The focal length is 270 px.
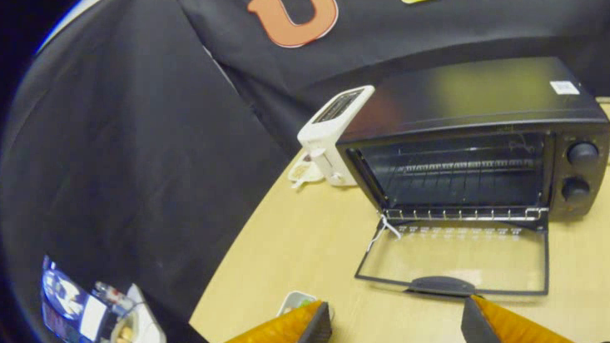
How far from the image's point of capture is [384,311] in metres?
0.305

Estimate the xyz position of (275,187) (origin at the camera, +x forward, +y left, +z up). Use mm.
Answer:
(771, 83, -50)

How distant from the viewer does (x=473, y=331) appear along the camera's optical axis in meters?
0.091

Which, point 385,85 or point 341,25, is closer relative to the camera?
point 385,85

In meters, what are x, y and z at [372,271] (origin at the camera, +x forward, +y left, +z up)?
(0.370, -0.094, -0.170)

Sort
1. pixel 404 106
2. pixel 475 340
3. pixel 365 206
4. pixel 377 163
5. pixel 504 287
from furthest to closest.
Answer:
pixel 365 206 → pixel 377 163 → pixel 404 106 → pixel 504 287 → pixel 475 340

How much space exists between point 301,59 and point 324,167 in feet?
1.486

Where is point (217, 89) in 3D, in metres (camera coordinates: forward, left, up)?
(0.969, 0.354, 0.356)

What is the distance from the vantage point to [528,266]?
22.8 cm

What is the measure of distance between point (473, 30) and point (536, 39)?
0.512ft

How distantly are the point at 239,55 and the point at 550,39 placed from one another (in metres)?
0.929

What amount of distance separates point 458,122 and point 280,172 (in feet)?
2.957

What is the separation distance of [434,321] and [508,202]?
0.681 feet

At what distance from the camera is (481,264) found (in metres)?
0.275

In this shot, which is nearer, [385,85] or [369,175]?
[369,175]

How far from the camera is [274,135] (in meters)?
1.041

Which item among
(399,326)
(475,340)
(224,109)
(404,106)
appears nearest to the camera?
(475,340)

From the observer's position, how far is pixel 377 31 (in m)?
0.613

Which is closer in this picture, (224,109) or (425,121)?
(425,121)

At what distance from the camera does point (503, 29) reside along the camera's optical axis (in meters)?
0.429

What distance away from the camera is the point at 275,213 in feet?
2.166

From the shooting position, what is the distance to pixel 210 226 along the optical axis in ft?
3.268

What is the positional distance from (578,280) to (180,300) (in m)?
1.203
